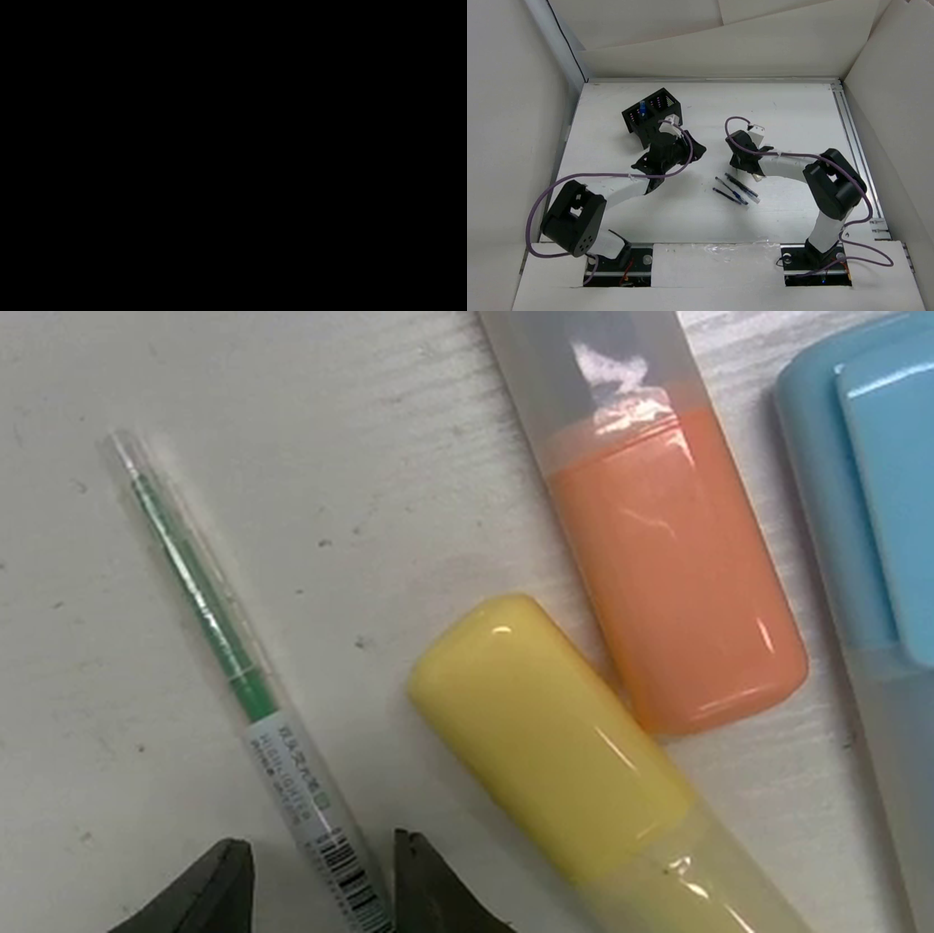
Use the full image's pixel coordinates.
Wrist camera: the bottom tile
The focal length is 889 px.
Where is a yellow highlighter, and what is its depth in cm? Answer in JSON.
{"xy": [585, 780], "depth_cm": 12.4}
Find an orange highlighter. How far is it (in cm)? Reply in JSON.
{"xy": [641, 490], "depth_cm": 11.5}
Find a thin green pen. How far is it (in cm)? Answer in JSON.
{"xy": [219, 644], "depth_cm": 15.1}
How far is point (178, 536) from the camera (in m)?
0.149
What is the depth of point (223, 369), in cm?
14.2
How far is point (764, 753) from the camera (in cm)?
13.4
